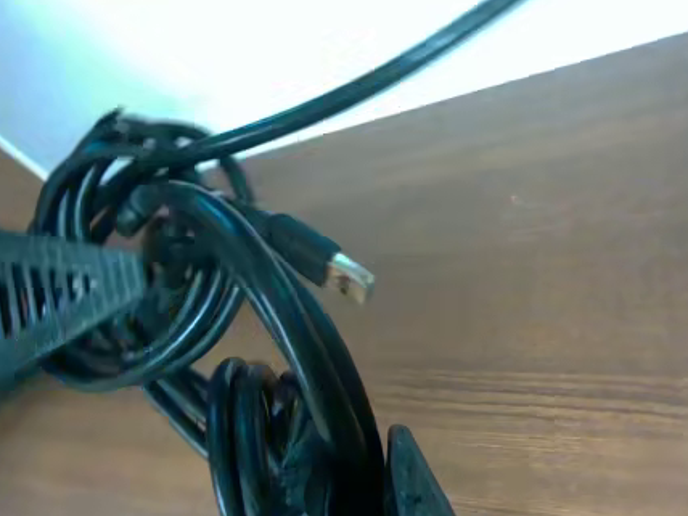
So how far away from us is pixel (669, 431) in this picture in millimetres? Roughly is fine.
333 mm

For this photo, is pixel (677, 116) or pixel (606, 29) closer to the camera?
pixel (677, 116)

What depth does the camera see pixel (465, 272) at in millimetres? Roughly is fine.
498 mm

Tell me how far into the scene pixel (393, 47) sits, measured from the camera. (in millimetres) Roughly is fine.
635 mm

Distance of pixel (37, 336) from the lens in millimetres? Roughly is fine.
161 mm

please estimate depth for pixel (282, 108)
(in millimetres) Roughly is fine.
758 mm

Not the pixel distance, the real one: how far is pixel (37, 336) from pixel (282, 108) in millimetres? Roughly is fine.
643 mm

